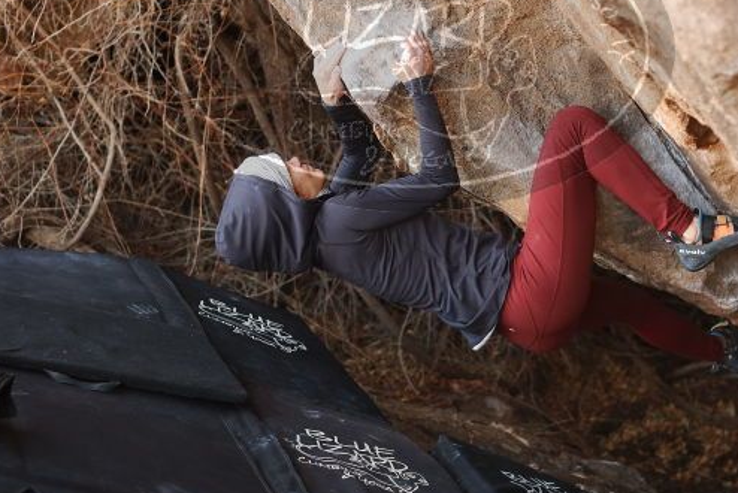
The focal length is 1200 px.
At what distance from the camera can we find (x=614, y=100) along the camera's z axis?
2975 mm

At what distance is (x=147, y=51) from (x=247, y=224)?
1.37m

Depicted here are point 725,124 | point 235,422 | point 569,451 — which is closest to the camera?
point 725,124

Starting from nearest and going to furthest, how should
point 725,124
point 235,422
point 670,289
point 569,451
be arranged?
1. point 725,124
2. point 235,422
3. point 670,289
4. point 569,451

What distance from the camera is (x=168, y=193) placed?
4767mm

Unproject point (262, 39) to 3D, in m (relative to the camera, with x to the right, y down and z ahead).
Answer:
(-0.39, -0.76, 4.40)

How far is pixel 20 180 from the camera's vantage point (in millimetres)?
4491

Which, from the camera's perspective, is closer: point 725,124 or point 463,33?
point 725,124

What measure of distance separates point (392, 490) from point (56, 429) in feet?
2.47

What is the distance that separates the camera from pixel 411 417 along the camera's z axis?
13.9ft

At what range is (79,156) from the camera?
4563mm

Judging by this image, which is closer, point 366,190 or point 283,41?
point 366,190

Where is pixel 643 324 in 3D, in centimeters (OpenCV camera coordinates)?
(78, 22, 341)

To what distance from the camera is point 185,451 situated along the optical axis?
2.47 metres

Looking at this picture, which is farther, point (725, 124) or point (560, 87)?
point (560, 87)

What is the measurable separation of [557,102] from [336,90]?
0.57m

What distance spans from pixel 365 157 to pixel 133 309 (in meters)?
0.73

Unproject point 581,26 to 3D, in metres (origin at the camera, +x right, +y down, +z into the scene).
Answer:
(0.47, -0.49, 2.66)

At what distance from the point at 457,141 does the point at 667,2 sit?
49.0 inches

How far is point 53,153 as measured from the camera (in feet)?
14.6

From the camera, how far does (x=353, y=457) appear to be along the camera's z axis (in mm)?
2793

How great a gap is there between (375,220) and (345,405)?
51cm

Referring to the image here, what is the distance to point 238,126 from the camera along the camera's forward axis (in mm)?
4580
